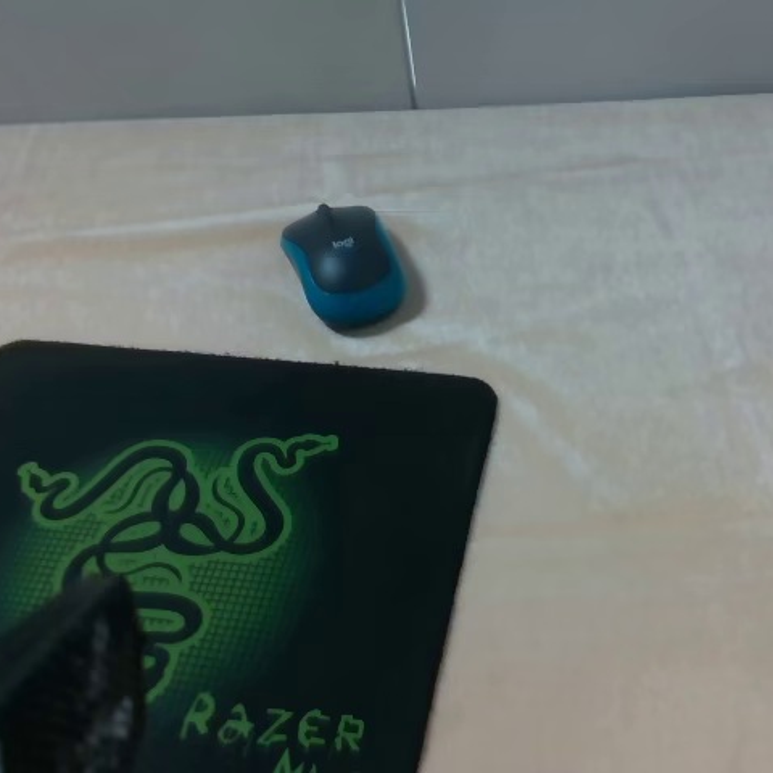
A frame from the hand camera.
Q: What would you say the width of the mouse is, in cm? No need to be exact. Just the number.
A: 5
